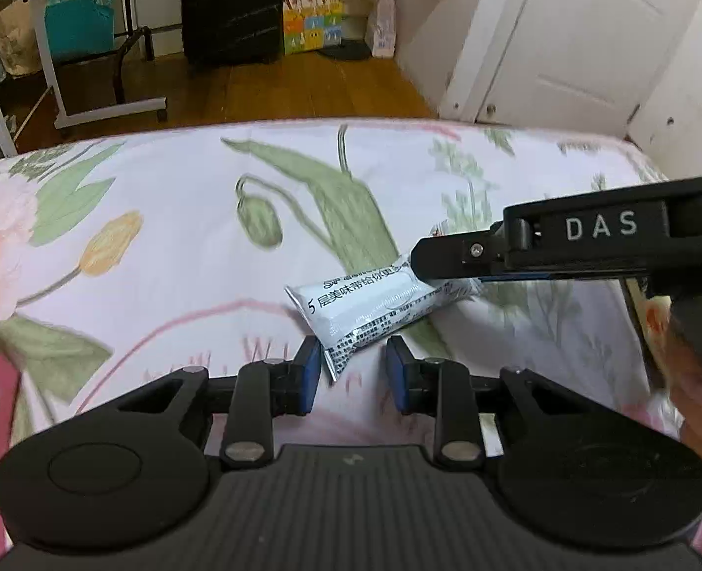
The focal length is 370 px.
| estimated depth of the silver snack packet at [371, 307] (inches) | 6.3 |
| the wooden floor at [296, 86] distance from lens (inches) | 44.0 |
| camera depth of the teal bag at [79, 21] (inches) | 27.0 |
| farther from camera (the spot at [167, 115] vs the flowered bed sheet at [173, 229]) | spot at [167, 115] |
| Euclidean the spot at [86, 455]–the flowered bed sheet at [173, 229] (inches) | 6.8 |
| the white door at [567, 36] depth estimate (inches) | 33.8 |
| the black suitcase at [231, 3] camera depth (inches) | 35.9 |
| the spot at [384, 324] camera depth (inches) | 6.4 |
